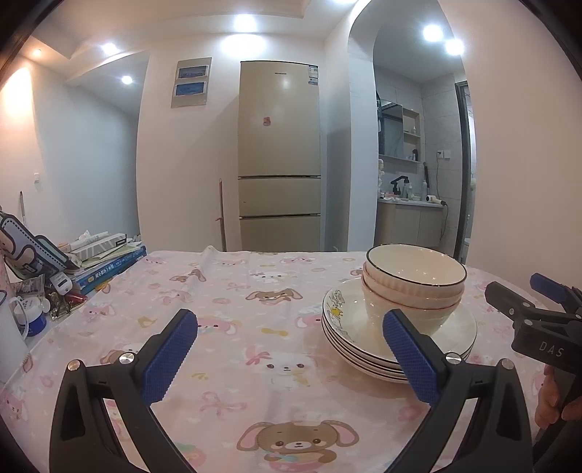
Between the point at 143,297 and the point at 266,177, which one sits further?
the point at 266,177

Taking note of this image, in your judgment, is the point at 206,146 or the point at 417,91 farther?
the point at 417,91

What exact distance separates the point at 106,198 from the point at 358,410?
146.54 inches

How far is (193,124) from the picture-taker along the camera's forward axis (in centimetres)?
152.4

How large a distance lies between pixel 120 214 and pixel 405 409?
405.2cm

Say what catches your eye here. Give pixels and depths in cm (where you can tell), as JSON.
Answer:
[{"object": "white container", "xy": [11, 334]}, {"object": "beige fridge", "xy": [279, 156], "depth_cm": 128.9}]

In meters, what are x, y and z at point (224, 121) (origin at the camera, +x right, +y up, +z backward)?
(-0.545, 1.019, -1.576)

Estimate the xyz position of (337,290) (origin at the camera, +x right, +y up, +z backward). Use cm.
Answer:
(6.4, -6.2, -30.3)

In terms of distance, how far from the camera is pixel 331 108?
5.417ft

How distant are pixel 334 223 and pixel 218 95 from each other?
4.887 ft

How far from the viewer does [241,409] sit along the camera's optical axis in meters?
0.160

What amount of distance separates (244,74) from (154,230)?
1429 mm

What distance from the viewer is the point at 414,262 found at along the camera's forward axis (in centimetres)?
24.7

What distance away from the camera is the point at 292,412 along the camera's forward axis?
161 mm

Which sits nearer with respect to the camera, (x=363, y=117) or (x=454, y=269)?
(x=454, y=269)

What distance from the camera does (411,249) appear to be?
25.7cm

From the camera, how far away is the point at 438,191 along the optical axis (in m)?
1.949

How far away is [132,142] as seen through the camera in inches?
118.24
